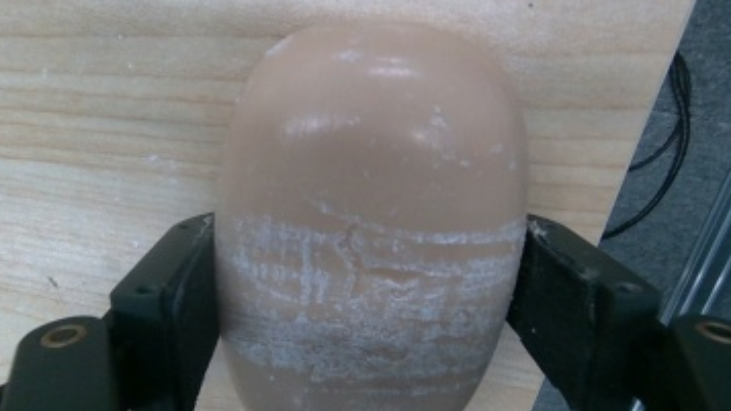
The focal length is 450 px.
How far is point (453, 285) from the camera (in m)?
0.074
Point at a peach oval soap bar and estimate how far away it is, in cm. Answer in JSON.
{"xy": [371, 213], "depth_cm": 7.0}
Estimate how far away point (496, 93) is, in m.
0.072
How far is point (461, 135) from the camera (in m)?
0.068
